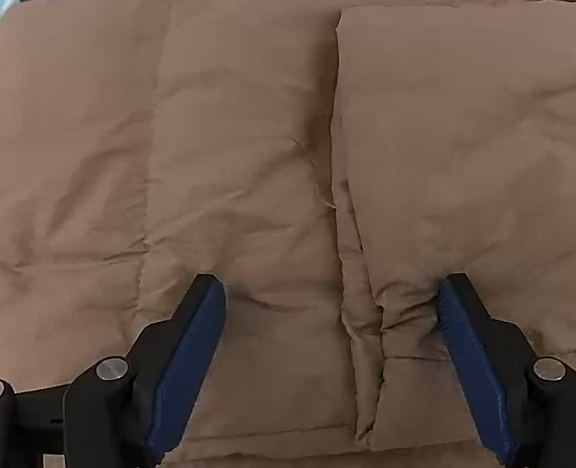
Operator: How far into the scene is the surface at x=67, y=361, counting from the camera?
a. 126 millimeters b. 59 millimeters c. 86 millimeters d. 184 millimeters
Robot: a. 126 millimeters
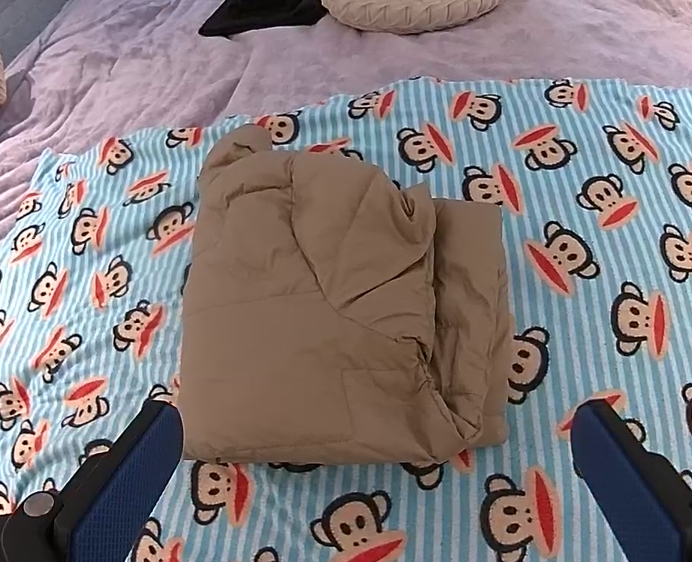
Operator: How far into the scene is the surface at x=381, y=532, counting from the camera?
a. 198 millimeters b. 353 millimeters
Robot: b. 353 millimeters
